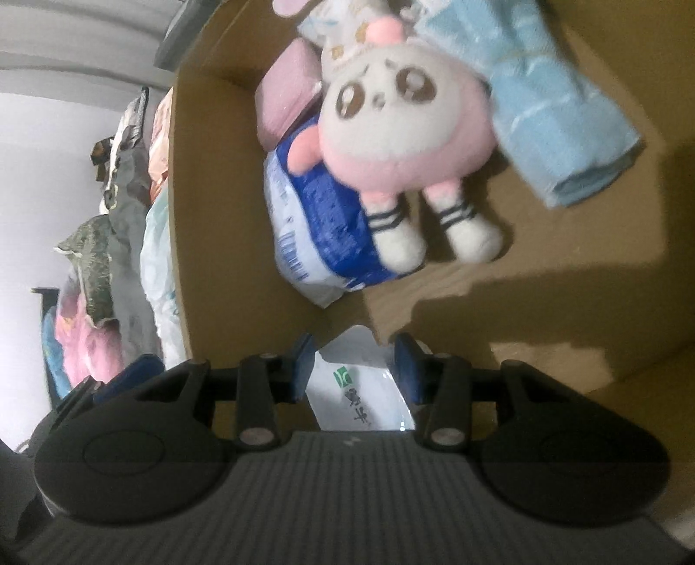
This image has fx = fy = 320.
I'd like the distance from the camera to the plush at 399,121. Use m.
0.140 m

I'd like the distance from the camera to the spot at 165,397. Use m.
0.069 m

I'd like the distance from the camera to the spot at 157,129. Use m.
0.480 m

